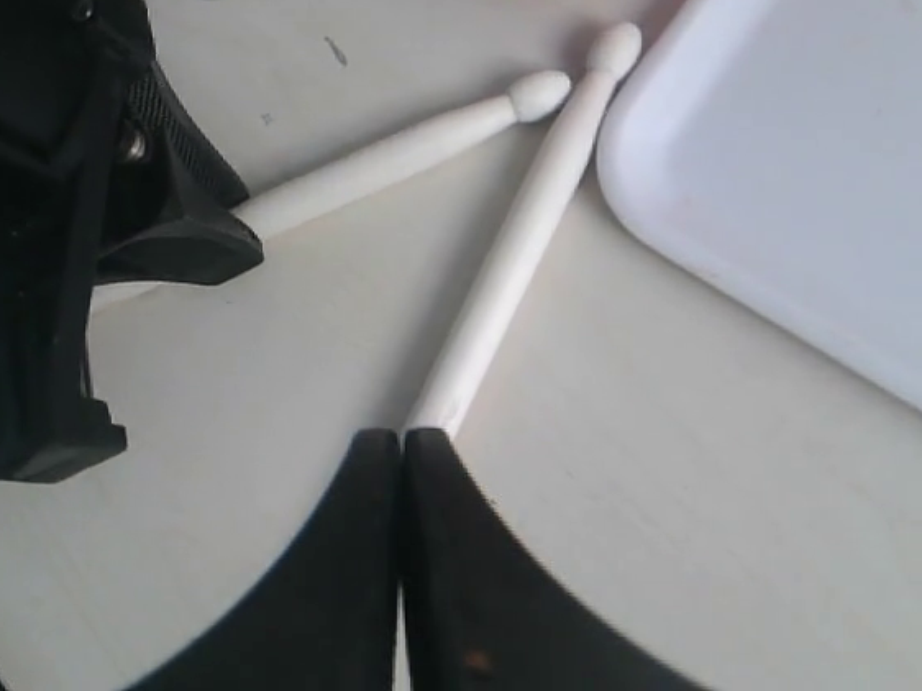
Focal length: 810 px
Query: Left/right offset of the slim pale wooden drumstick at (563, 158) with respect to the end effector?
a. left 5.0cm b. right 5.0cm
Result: b
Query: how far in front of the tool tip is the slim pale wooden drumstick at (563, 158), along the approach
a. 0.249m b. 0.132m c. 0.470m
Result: b
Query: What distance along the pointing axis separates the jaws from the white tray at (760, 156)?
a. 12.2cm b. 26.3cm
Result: a
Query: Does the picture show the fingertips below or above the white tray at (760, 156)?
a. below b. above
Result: a
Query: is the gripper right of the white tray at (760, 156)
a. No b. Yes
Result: a
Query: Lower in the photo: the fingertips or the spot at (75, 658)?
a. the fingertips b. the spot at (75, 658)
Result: b
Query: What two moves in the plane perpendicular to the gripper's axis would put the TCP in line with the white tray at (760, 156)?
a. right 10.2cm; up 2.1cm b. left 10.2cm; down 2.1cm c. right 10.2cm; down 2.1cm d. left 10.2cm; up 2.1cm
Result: a
